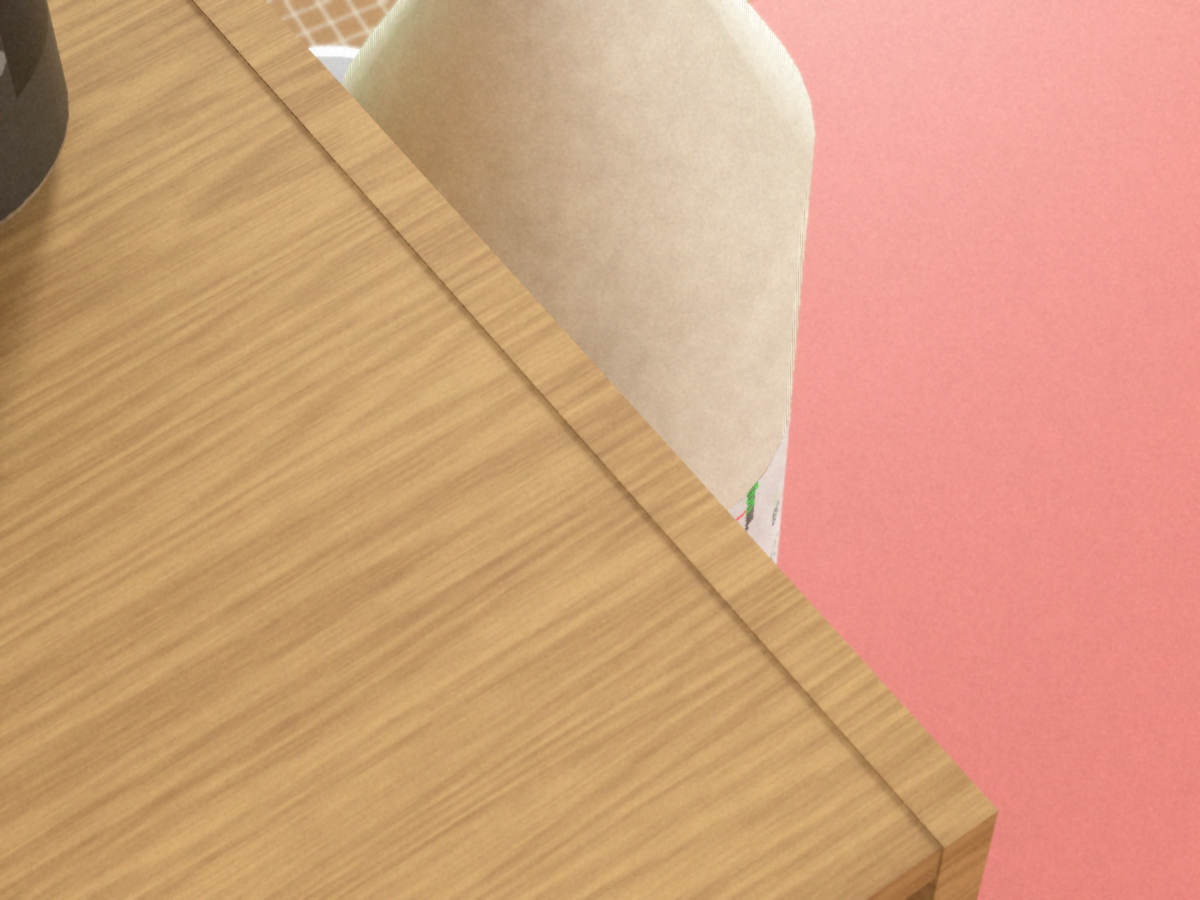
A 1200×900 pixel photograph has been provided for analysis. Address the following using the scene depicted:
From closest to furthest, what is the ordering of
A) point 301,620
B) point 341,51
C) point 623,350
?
point 301,620 < point 623,350 < point 341,51

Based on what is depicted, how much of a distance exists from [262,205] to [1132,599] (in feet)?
1.238

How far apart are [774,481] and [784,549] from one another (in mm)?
162

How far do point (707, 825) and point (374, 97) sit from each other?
0.188m

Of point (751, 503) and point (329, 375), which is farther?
point (751, 503)

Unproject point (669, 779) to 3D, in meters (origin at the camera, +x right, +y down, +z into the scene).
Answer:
(0.009, 0.042, 0.371)

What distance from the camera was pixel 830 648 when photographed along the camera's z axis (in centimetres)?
38.1

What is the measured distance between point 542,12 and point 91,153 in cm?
8.6

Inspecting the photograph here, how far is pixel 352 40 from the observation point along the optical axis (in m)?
1.849

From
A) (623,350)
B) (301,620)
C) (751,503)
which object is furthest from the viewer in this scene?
(751,503)

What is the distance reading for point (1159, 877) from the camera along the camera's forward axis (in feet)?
2.299

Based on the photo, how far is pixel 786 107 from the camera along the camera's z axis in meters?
0.518

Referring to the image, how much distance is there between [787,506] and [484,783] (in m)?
0.396

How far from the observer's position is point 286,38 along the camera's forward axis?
1.447ft

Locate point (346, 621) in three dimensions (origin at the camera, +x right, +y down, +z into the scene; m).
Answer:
(-0.033, 0.023, 0.384)

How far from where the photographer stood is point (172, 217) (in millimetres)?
422

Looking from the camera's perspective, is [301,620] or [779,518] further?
[779,518]

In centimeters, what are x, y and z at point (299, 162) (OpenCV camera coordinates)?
(-4.4, -4.2, 42.8)

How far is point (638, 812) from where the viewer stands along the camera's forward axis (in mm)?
368

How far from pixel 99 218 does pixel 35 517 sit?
0.052m

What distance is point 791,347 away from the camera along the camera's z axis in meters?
0.562

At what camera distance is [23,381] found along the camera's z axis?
1.332 feet
